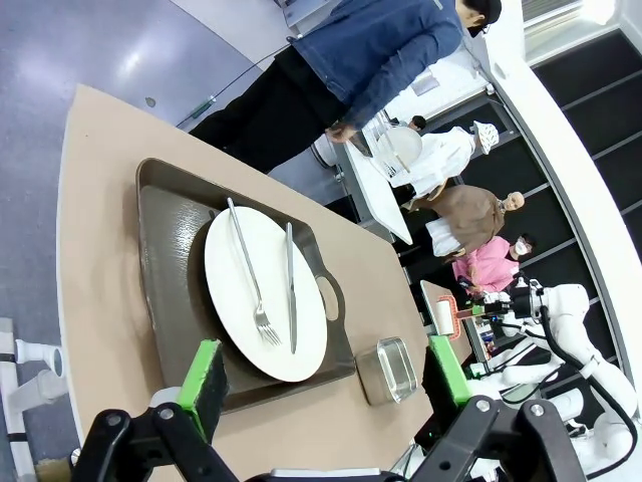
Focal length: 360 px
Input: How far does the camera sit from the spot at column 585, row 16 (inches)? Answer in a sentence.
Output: Relative to the camera, the spot at column 585, row 16 sits at a depth of 119.7 in.
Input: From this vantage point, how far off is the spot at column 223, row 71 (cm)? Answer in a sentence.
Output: The spot at column 223, row 71 is at a depth of 259.0 cm.
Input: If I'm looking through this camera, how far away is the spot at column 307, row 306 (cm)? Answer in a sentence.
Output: Along the camera's viewing axis, the spot at column 307, row 306 is 56.4 cm out.
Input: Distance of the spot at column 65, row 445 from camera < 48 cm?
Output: no
